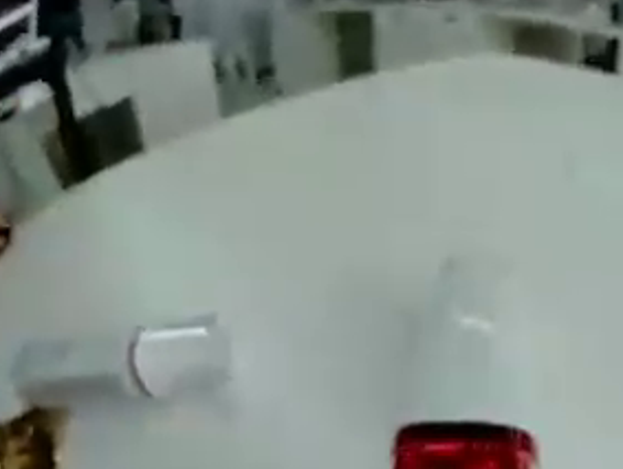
Query: What is the depth separation between the point at 89,360 and the point at 124,36, the farther of the two in m? Round it.
Result: 4.4 meters
Query: Compare the depth of the point at 536,51 and the point at 236,38; which is closer to the camera?
Result: The point at 536,51
Query: Work out how far the point at 472,71 is from the camera's viewpoint. (Unit: m) Round it.
Result: 0.7 meters
Query: For this image, determine the depth of the point at 379,360. (Unit: m) Round it.
Result: 0.2 meters
Query: What distance is the point at 333,47 from the camera at in m? Round it.
Result: 3.6 meters
Query: Q: distance between the point at 124,36 and the point at 472,71 in m? Round it.
Result: 5.0 meters
Query: how far the point at 89,360 from the point at 536,51
(Unit: m) Round it.
Result: 3.2 meters
